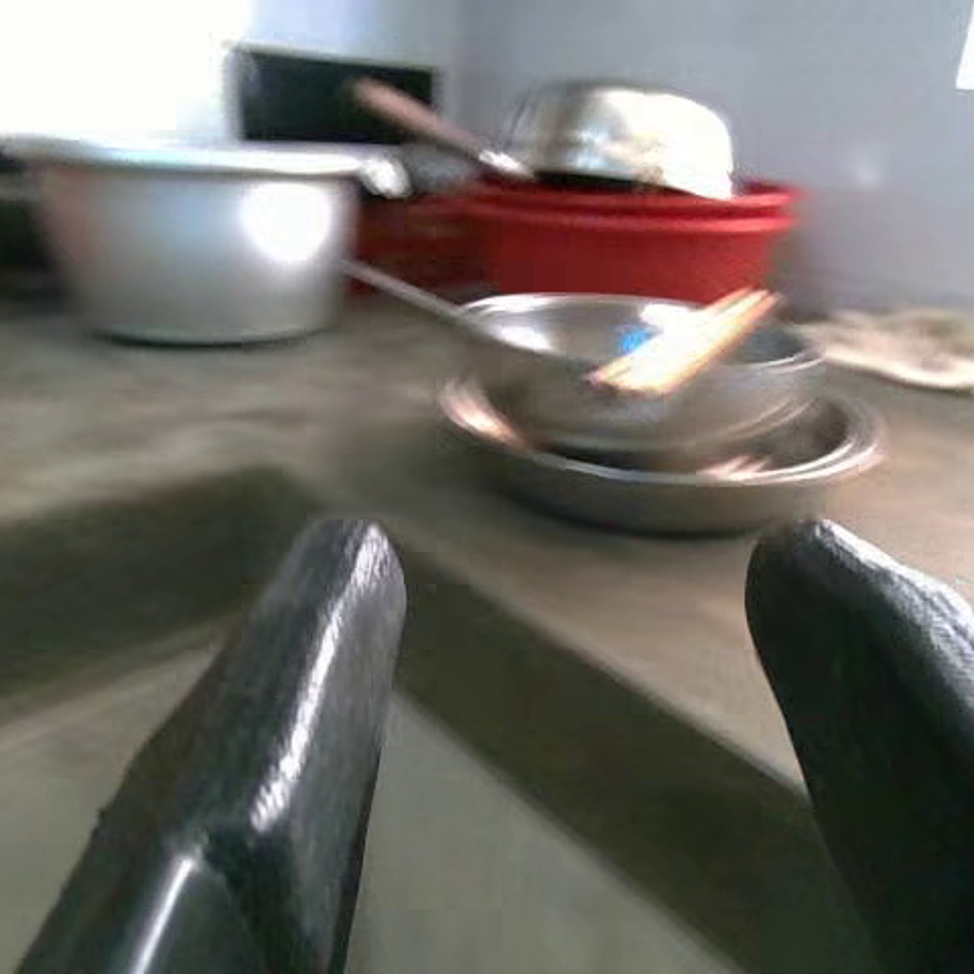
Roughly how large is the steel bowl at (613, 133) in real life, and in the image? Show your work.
Actual size ≈ 17.3 cm
Opposite edges: (509, 121), (731, 147)
Size in pixels = √((731 − 509)² + (147 − 121)²) = 224 px
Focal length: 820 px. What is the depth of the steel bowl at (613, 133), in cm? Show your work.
Distance = focal length × actual size / size in pixels = 820 × 17.3 / 224 = 63.3 cm
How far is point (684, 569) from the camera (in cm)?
29.6
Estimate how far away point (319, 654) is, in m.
0.069
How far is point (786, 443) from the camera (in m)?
0.383
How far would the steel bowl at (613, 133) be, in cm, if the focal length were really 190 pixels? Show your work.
Distance = focal length × actual size / size in pixels = 190 × 17.3 / 224 = 14.7 cm
